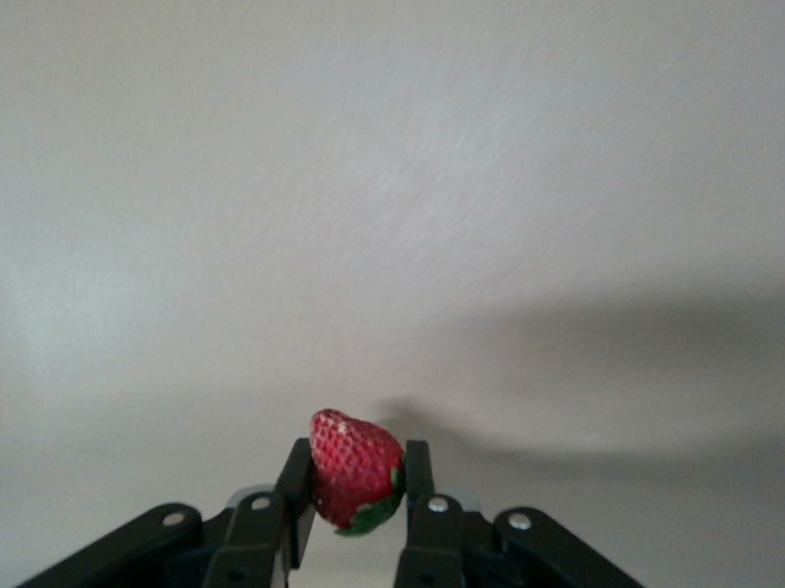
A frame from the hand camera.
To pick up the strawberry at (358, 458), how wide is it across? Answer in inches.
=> About 1.0 inches.
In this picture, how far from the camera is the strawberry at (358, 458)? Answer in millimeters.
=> Looks like 136 millimeters.
